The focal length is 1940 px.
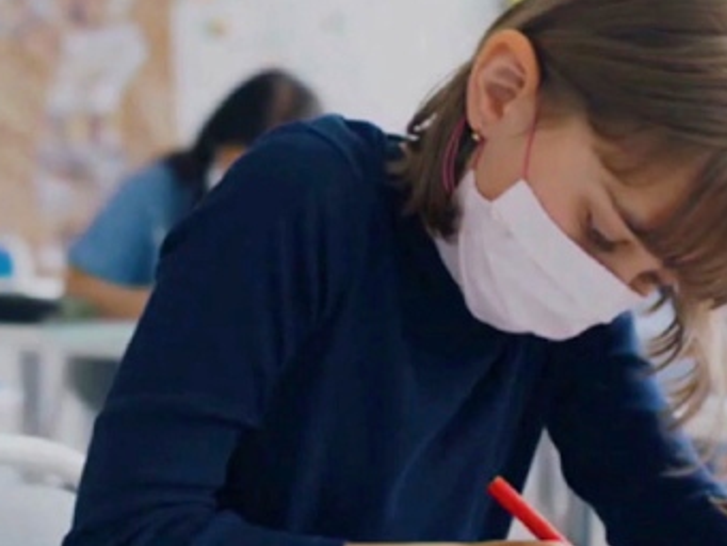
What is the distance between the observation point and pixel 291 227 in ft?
3.65

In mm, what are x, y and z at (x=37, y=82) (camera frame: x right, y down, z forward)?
(-879, -513, 5257)

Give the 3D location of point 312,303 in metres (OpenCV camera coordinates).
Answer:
(-0.03, 0.02, 1.12)

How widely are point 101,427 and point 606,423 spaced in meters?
0.37

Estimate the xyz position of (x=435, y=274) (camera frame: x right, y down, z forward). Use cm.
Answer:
(4, 0, 117)

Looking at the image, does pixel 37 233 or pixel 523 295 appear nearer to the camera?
pixel 523 295

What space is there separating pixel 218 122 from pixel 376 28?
182cm

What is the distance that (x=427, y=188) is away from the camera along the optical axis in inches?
44.6

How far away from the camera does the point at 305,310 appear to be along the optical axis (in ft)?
3.68

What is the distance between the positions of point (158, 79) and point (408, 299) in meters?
4.21

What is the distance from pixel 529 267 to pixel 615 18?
0.15 meters

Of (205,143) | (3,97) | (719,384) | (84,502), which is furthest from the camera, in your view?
(3,97)

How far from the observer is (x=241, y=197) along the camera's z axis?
1119 millimetres

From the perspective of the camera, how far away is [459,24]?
5408 mm

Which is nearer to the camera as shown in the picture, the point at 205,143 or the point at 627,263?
the point at 627,263

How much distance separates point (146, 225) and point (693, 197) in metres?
2.66

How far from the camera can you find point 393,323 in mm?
1156

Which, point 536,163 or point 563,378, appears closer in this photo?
point 536,163

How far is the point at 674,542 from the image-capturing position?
120cm

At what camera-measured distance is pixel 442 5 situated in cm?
538

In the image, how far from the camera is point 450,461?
4.01ft

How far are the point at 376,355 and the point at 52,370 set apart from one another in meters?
2.69

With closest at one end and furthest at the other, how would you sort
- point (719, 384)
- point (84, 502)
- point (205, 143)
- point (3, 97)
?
1. point (84, 502)
2. point (719, 384)
3. point (205, 143)
4. point (3, 97)
